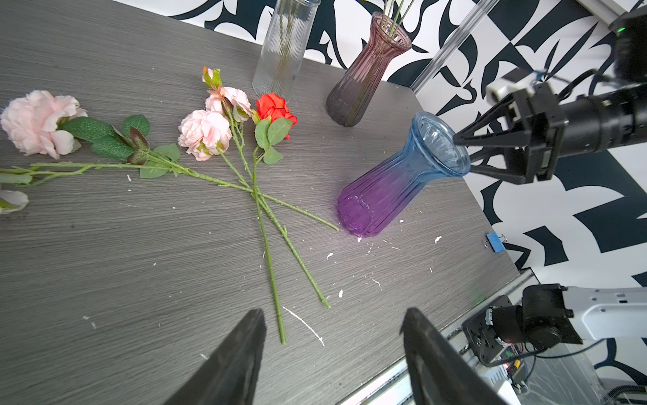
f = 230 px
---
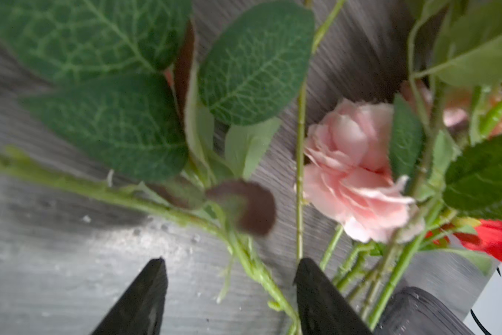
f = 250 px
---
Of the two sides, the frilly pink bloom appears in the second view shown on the right.
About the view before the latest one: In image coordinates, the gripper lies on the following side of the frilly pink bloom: right.
